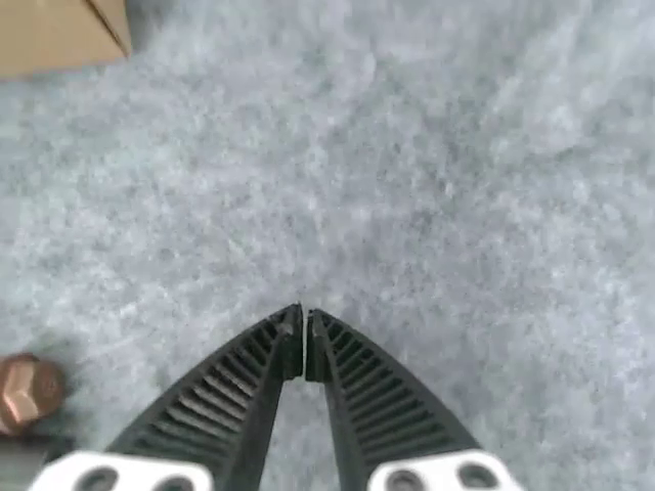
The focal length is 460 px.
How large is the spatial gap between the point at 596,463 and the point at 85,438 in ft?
0.478

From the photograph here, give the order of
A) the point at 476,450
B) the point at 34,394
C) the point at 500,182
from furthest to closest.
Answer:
the point at 500,182, the point at 34,394, the point at 476,450

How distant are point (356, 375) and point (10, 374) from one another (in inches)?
3.59

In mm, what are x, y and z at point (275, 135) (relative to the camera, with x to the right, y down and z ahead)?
(-19, -34, 140)

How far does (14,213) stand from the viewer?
0.137 m

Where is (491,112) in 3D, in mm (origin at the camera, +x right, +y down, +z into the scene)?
(47, -41, 141)

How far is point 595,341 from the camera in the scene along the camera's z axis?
0.136 m

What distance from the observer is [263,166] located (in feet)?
0.457

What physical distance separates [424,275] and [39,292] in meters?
0.112

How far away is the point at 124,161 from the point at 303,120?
0.181ft

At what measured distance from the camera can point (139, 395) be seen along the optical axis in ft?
0.433

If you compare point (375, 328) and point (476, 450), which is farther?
point (375, 328)

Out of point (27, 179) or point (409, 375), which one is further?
point (27, 179)

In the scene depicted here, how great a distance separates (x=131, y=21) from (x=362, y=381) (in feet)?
0.419

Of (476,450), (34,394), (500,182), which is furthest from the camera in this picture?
(500,182)

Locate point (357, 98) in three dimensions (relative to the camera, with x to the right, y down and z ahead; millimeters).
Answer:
(6, -45, 141)

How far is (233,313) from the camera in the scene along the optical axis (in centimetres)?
13.4

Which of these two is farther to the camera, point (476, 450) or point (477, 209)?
point (477, 209)

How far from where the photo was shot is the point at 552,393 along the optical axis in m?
0.135

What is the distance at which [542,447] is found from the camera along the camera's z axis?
133 mm

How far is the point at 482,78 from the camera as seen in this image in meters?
0.142

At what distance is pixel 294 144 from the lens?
140 millimetres

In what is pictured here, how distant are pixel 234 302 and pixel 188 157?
4.6 cm
